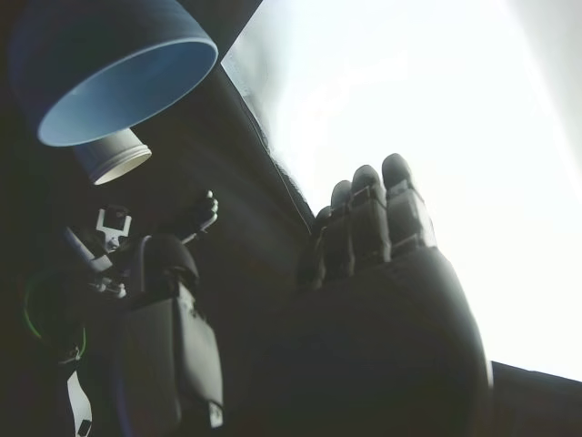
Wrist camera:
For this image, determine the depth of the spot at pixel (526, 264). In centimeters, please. 43.9 centimeters
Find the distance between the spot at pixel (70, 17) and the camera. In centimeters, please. 14.1 centimeters
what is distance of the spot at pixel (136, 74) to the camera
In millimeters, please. 237 millimeters
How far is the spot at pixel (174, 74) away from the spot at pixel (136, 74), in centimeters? 3.2 centimeters
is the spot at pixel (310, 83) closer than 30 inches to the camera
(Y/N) Y
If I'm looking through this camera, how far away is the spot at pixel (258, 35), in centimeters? 39.8 centimeters
